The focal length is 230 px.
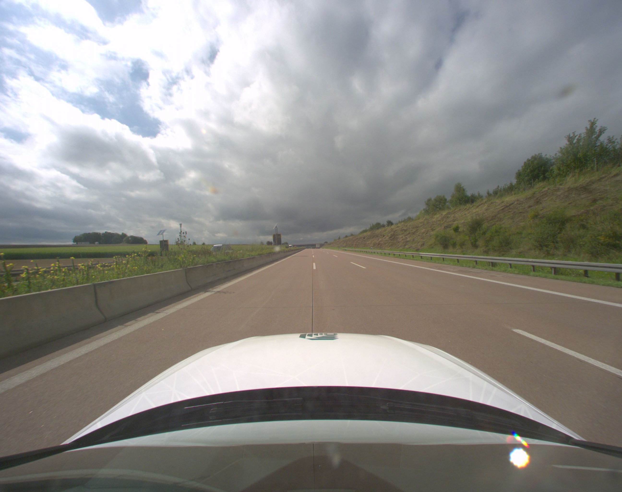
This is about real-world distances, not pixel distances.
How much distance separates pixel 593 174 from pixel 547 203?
3.78 m

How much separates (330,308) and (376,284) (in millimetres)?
3949

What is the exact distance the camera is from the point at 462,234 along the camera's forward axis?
88.5 feet

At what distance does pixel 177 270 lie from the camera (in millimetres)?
8001

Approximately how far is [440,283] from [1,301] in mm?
11193

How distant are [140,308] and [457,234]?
100ft

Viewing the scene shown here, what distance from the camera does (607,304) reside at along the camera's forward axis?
5.63 metres

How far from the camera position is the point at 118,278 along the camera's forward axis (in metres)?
5.96

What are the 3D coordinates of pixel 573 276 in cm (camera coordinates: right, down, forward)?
(1044, 129, 941)

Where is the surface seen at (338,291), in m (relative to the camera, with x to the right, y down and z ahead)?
(0.78, 1.54, 7.70)

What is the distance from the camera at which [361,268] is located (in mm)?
15617

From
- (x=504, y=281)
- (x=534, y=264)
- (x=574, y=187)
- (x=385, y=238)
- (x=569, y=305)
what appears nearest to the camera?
(x=569, y=305)

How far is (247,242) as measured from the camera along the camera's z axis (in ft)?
72.2

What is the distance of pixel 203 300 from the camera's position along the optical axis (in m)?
6.70

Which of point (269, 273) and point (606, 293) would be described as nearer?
point (606, 293)

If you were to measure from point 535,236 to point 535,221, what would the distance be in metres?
4.29

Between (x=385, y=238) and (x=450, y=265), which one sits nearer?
(x=450, y=265)

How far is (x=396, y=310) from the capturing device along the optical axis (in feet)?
17.1

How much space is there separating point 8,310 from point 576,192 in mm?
31035

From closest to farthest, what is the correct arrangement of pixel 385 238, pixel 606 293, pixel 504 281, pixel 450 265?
pixel 606 293
pixel 504 281
pixel 450 265
pixel 385 238

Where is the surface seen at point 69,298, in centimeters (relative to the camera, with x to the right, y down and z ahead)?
(-468, 101, 444)

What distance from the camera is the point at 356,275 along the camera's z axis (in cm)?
1187

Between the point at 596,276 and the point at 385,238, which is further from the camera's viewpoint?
the point at 385,238
